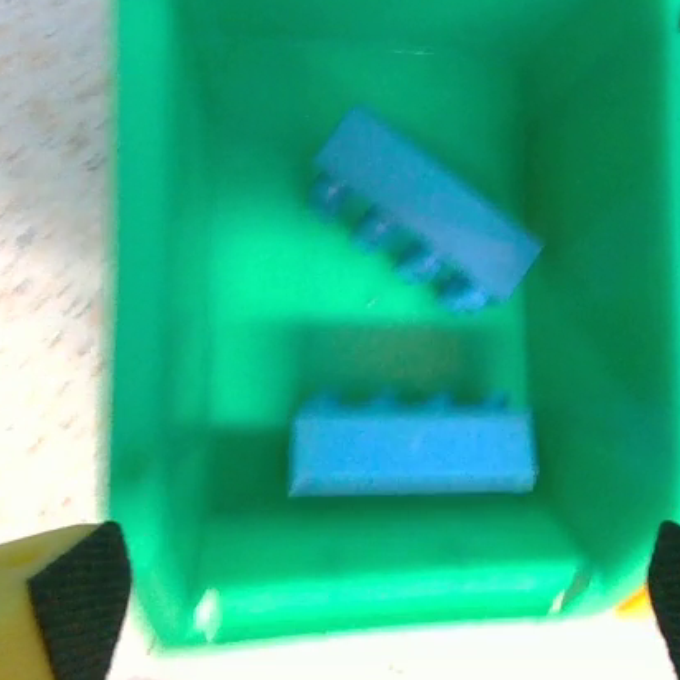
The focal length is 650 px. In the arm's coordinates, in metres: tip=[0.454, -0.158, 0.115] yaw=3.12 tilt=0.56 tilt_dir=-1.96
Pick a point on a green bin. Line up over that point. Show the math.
Green bin: pixel (151, 342)
Spot straight below the gripper: (328, 471)
Error right in the picture ≈ -0.038 m
Error up in the picture ≈ 0.032 m
Picture right, in the arm's axes = (cos(yaw), sin(yaw)) = (cos(3.12), sin(3.12)) = (-1.000, 0.022)
Picture up, in the arm's axes = (-sin(yaw), cos(yaw)) = (-0.022, -1.000)
Move = error right × picture right + error up × picture up = -0.038 × (-1.000, 0.022) + 0.032 × (-0.022, -1.000) = (0.037, -0.033) m
Target = tip + move = (0.454, -0.158) + (0.037, -0.033) = (0.491, -0.191) m
Distance to move = √(0.037² + (-0.033)²) = 0.050 m
Lined up to begin with (within 0.02 m)? 0.050 ≥ 0.02, so no
